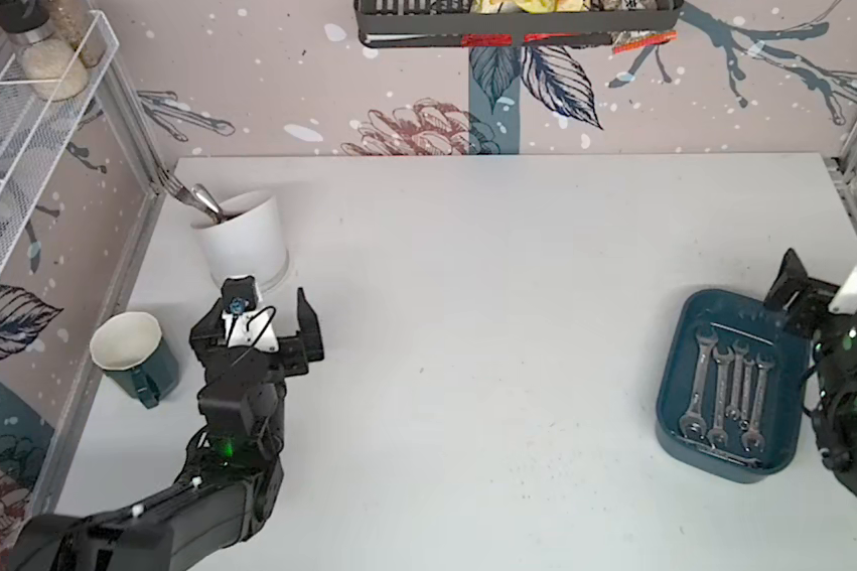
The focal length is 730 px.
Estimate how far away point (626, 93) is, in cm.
120.0
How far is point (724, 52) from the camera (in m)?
1.152
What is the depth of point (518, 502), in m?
0.877
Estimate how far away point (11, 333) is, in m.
0.915
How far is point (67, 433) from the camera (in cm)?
99.0
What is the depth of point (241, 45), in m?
1.105
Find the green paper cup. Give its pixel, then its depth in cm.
(129, 345), 93.4 cm
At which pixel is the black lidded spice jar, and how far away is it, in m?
(18, 3), 0.798 m
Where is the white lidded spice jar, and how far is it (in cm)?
(54, 68), 84.3 cm
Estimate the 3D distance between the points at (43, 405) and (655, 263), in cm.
88.0
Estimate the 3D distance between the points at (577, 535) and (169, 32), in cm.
90.1
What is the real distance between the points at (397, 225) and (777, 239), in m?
0.596
